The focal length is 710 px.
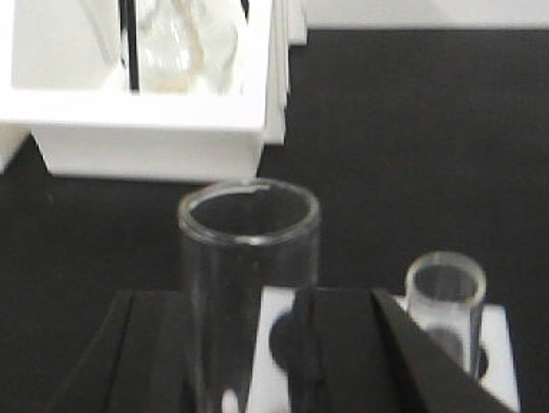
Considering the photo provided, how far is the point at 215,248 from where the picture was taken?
108 mm

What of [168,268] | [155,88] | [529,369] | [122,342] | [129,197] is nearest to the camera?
[122,342]

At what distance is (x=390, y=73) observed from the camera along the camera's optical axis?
1.667 ft

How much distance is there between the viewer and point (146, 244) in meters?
0.38

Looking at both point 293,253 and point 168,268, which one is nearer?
point 293,253

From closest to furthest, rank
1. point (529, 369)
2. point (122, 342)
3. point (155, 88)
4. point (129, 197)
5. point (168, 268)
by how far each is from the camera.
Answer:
point (122, 342), point (529, 369), point (168, 268), point (129, 197), point (155, 88)

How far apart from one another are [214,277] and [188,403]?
0.073ft

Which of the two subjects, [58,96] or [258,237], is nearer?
[258,237]

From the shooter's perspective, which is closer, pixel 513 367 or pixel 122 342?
pixel 122 342

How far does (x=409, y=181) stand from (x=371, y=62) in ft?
0.47

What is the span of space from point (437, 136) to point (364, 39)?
140 mm

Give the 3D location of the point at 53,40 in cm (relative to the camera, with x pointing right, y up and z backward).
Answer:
(-13.7, 10.3, -43.2)

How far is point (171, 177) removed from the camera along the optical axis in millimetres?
419

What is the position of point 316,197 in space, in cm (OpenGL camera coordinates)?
(2.4, 0.5, -41.5)

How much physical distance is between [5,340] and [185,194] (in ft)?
0.42

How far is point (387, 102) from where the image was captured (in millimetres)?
478

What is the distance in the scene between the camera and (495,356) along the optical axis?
0.32 metres

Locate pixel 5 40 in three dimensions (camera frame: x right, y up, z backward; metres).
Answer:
(-0.149, 0.091, -0.384)

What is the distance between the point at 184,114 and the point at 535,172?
0.668ft

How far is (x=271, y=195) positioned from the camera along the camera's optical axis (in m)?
0.11

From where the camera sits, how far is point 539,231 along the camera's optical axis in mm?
377

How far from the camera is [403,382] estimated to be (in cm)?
8.8
